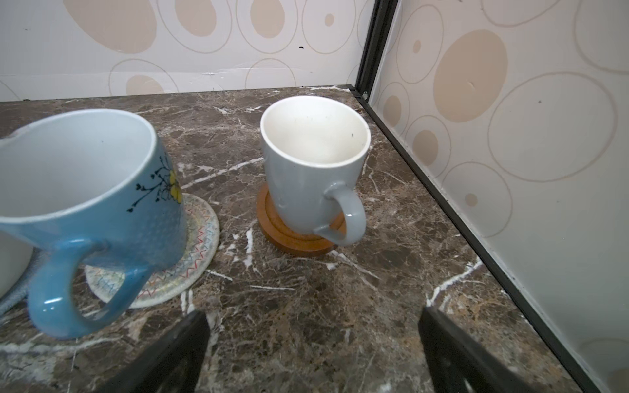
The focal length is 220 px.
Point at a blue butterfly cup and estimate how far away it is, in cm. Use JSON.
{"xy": [103, 169], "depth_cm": 15.9}
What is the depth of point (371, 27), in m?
0.421
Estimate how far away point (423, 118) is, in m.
0.375
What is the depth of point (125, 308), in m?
0.133
